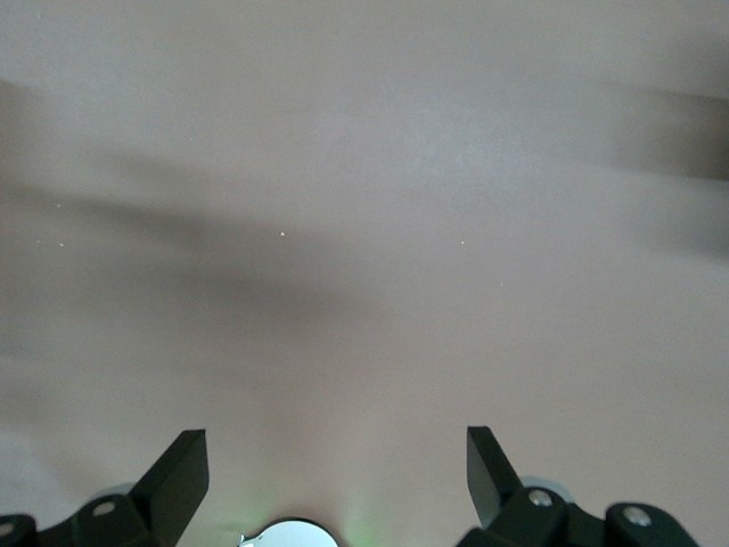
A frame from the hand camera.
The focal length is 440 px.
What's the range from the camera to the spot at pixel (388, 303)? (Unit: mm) 627mm from the camera.
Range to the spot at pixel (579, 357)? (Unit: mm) Looks like 635mm.
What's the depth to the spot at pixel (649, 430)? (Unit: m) Maybe 0.657m.
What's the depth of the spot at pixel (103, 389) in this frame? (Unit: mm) 670mm or so.
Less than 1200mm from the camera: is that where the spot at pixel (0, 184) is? yes
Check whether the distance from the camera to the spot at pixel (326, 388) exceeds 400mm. yes
